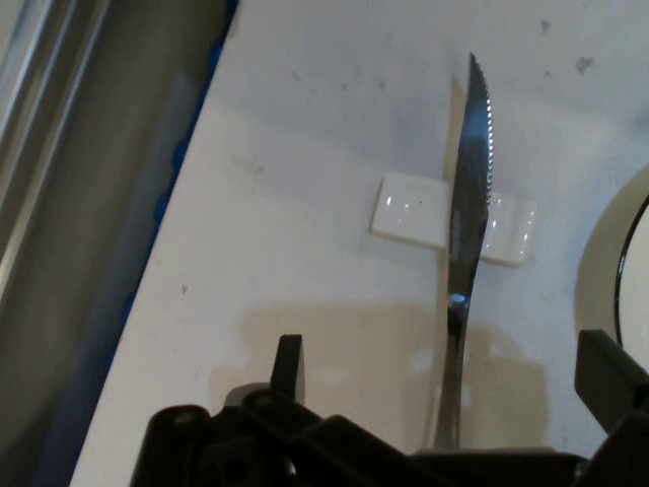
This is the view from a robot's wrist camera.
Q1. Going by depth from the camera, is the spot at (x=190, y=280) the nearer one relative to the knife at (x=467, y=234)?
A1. No.

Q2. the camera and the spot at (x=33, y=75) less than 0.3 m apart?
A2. No.

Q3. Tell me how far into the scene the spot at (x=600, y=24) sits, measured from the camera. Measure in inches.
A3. Approximately 11.6 in.

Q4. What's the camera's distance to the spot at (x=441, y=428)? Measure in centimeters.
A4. Approximately 29.8 cm.

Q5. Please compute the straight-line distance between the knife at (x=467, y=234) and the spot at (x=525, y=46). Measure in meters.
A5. Approximately 0.100 m.

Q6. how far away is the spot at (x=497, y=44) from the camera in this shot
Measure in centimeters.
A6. Approximately 30.7 cm.

